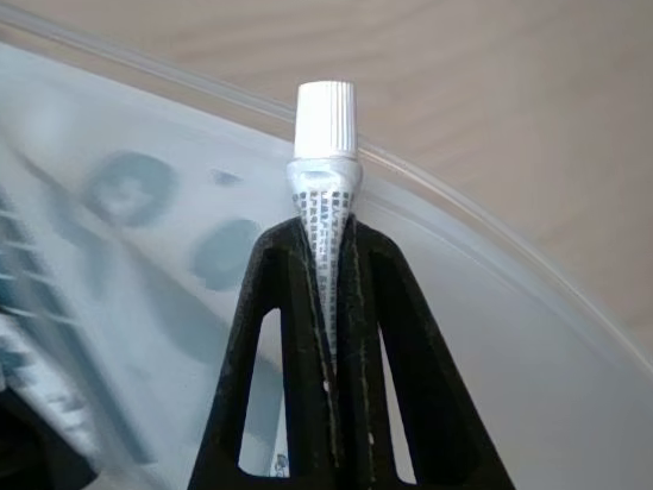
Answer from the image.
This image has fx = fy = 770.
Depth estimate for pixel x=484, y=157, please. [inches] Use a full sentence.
From the lens, pixel x=484, y=157 is about 10.8 inches away.
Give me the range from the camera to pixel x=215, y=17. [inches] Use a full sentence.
Along the camera's viewing axis, pixel x=215, y=17 is 10.9 inches out.
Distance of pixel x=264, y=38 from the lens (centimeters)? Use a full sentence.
In camera coordinates, pixel x=264, y=38 has a depth of 27.7 centimeters.
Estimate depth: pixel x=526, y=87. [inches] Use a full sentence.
The distance from the camera to pixel x=526, y=87 is 11.0 inches.
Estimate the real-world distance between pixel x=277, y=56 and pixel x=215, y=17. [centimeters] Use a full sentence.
distance from pixel x=277, y=56 to pixel x=215, y=17 is roughly 2.7 centimeters
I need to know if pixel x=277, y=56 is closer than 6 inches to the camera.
No
